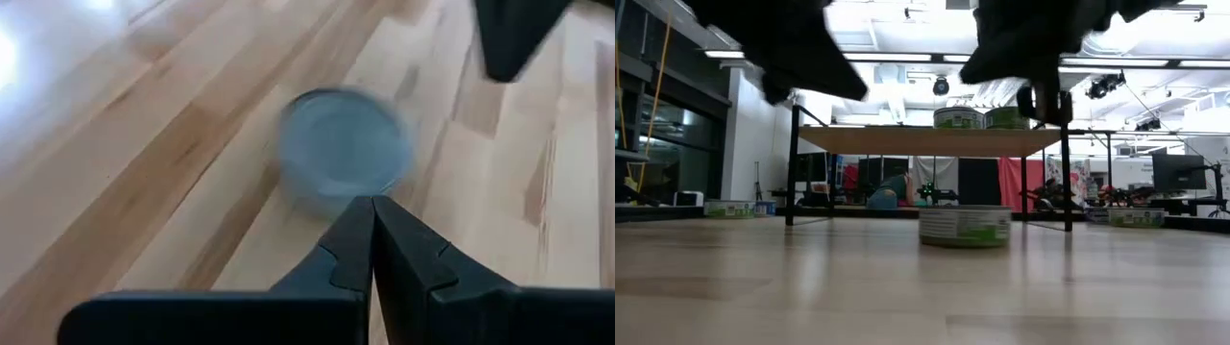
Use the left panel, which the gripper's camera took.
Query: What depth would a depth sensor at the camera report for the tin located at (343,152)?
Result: 10.6in
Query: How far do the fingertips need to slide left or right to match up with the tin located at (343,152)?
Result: left 0.3in
